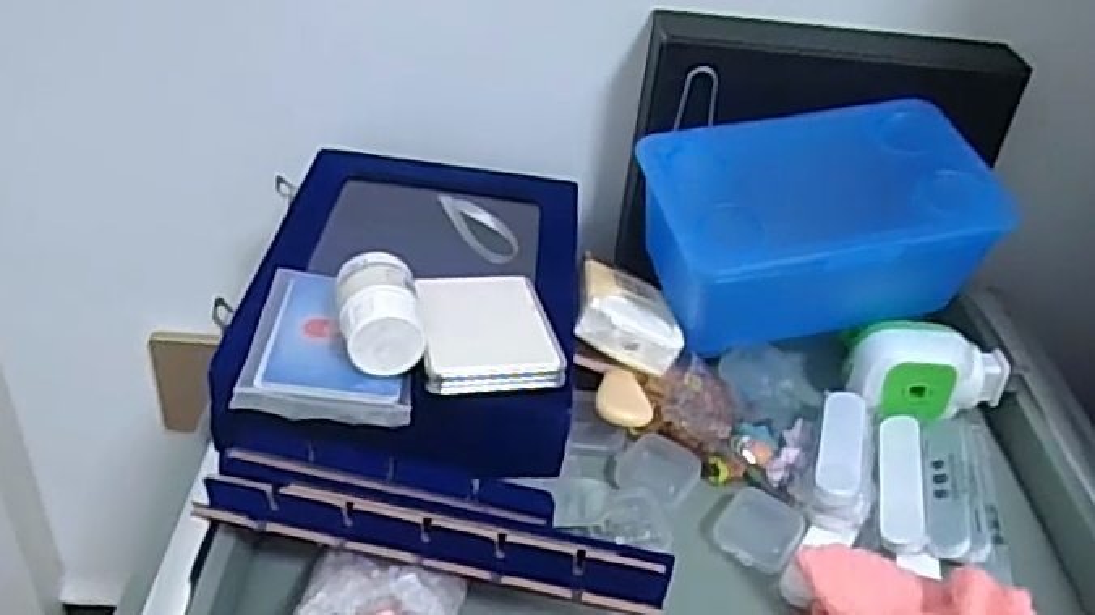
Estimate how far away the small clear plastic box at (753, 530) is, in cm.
43.7
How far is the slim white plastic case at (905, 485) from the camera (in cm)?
46.0
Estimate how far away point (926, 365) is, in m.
0.483
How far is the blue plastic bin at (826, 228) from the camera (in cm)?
48.2
